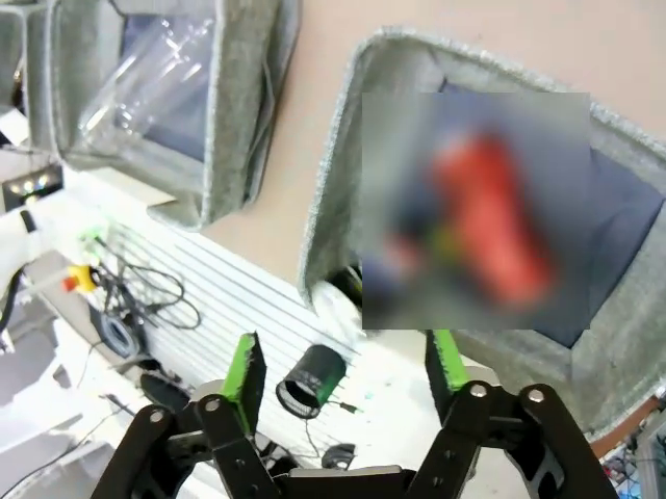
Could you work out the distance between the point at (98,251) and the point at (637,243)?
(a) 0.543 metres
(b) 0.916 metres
b
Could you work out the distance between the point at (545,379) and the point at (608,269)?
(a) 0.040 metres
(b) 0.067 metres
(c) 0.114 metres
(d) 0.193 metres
c
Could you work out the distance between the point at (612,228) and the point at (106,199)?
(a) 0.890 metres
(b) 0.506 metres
b
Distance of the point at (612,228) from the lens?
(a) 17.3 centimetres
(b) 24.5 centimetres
b
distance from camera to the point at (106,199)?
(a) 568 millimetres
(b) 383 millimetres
b
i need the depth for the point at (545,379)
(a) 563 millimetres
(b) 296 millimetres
b
